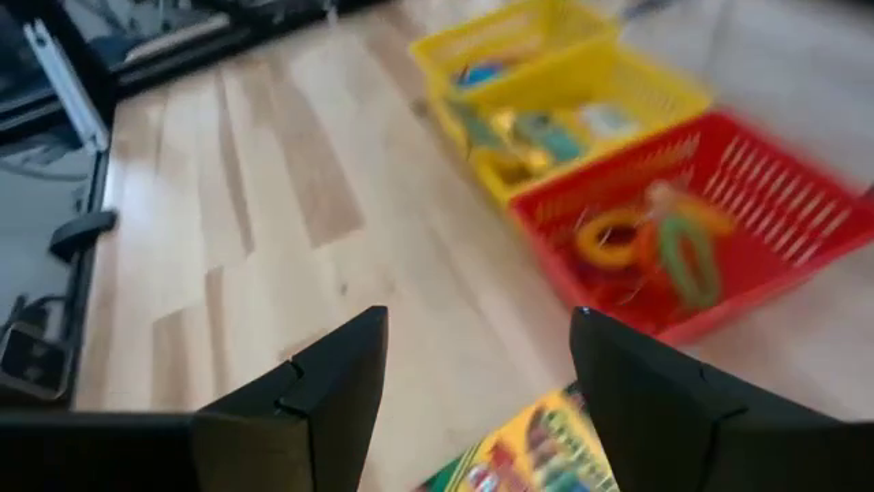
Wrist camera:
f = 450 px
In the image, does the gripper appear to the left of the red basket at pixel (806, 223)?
Yes.
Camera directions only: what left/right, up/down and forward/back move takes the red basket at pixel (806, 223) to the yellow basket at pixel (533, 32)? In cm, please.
11.2cm to the left; 19.9cm up; 18.9cm forward.
